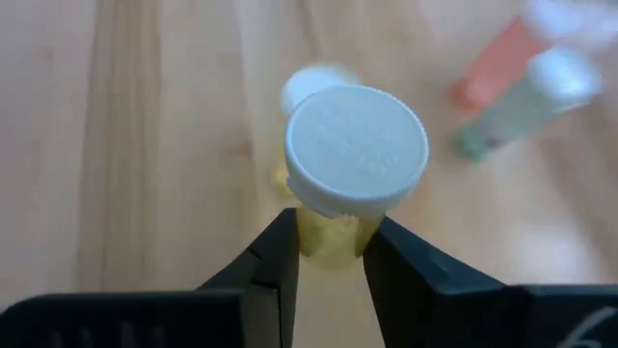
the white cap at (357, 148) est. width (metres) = 0.027
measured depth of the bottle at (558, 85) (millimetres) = 122
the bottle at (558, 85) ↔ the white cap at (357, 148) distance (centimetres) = 11.3
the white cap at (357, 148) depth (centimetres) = 5.9
